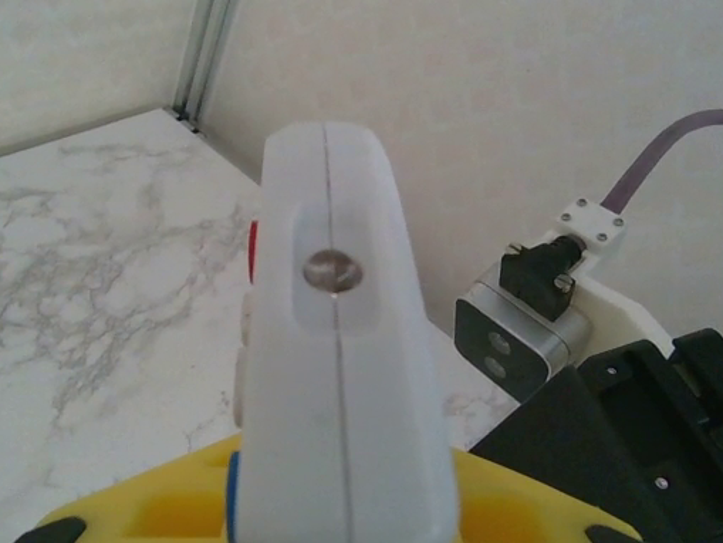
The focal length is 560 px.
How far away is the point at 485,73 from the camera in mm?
600

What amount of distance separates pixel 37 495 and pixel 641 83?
614mm

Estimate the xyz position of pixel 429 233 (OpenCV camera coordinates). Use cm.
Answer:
(8.5, -4.7, 71.0)

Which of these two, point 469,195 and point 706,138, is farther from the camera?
point 469,195

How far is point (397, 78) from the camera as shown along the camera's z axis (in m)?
0.648

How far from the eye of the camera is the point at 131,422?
434mm

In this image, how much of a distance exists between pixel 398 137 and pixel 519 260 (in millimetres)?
514

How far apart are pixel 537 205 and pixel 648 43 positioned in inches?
7.26

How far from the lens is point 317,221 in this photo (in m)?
0.066

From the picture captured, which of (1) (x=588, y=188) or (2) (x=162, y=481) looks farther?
(1) (x=588, y=188)

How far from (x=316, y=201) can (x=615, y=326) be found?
0.138 m

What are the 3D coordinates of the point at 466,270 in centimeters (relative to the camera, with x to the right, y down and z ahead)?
(13.2, 0.0, 71.3)

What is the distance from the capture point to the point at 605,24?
53.2 cm

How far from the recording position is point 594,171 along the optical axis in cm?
59.0

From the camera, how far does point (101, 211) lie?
0.570 m

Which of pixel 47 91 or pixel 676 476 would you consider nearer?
pixel 676 476

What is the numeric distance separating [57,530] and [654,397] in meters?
0.122

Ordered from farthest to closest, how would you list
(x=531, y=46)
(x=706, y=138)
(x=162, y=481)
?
1. (x=531, y=46)
2. (x=706, y=138)
3. (x=162, y=481)

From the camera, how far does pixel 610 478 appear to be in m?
0.111

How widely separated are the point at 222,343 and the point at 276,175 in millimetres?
477

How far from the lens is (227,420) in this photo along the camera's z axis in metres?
0.475

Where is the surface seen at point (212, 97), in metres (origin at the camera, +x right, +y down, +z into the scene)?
(-0.212, -0.246, 0.785)

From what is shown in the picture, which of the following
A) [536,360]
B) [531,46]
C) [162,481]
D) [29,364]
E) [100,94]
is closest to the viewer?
[162,481]
